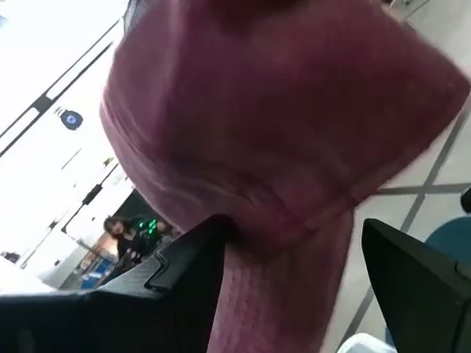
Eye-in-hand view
The up/down move of the end effector in its own frame that lines it up with the maroon hat is 4.6cm up.
From where the picture was taken, the maroon hat is about 8.9cm away.
Lining my fingers up with the maroon hat takes a sideways move of 0.9cm to the left.
